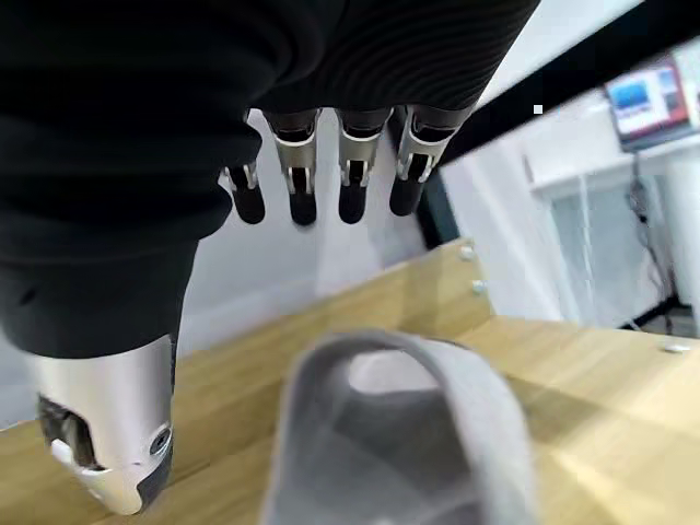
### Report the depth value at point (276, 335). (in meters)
I'd estimate 0.154m.

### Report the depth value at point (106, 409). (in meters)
I'd estimate 0.068m.

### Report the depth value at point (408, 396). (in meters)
I'd estimate 0.099m.

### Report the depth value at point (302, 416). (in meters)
I'd estimate 0.098m.

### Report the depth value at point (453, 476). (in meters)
I'd estimate 0.096m.

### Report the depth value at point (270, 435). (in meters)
I'd estimate 0.153m.

